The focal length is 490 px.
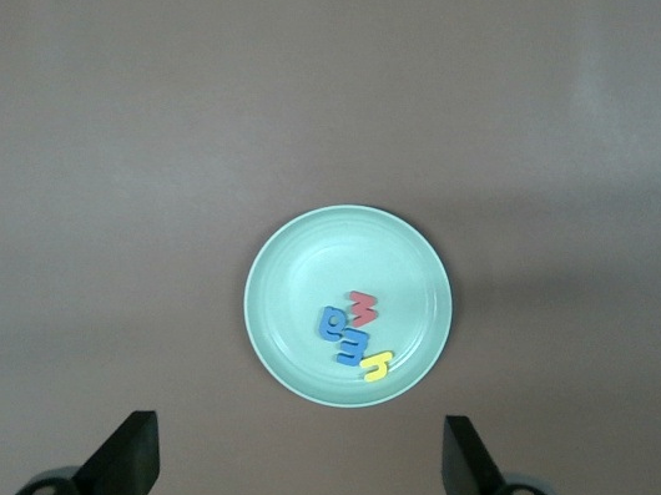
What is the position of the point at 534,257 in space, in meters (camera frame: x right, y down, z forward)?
(0.201, 0.010, 0.475)

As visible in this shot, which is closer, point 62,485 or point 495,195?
point 62,485

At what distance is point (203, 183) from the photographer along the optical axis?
0.48 meters

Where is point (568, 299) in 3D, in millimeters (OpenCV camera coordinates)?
(237, 52, 478)

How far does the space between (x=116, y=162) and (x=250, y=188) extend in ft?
0.45

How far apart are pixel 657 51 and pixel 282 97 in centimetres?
35.3

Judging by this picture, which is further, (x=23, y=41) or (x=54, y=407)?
(x=54, y=407)

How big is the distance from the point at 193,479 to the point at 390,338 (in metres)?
0.27

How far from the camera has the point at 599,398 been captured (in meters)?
0.49

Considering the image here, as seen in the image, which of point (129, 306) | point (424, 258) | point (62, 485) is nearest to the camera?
point (62, 485)

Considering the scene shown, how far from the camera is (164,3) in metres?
0.46

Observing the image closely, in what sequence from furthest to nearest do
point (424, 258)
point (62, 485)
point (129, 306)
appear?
point (129, 306) > point (424, 258) > point (62, 485)

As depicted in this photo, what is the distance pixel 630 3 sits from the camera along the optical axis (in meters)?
0.44

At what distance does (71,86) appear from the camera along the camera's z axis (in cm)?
47.8

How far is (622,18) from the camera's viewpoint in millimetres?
445

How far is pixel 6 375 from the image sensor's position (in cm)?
51.6

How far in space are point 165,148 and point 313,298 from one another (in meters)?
0.21

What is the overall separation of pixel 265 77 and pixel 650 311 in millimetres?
444

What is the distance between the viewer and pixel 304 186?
0.48m

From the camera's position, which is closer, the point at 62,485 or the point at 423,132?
the point at 62,485

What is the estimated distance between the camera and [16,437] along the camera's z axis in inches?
20.63

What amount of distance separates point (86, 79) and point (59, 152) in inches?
3.08

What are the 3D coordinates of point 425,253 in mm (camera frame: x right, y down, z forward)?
(91, 6, 459)
